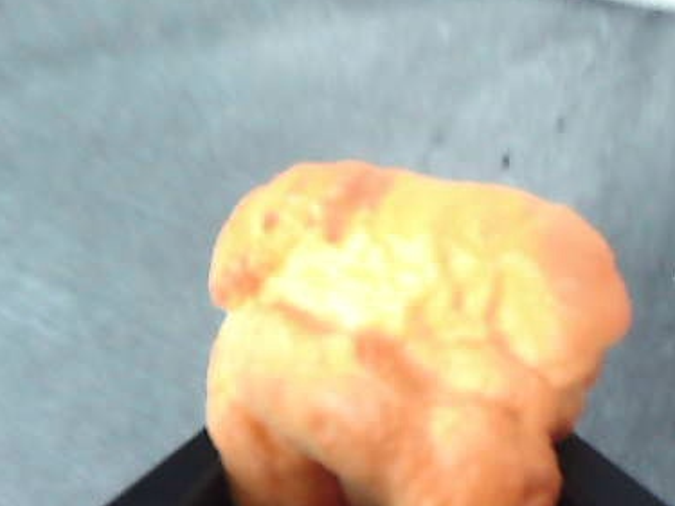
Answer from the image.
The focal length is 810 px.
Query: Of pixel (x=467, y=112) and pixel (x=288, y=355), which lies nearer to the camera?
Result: pixel (x=288, y=355)
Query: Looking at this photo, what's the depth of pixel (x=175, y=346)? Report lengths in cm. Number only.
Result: 27.2
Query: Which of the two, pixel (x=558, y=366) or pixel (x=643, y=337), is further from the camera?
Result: pixel (x=643, y=337)
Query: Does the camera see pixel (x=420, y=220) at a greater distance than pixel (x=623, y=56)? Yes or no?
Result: No.
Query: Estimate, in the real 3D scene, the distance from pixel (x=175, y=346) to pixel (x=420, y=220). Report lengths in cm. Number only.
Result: 19.2
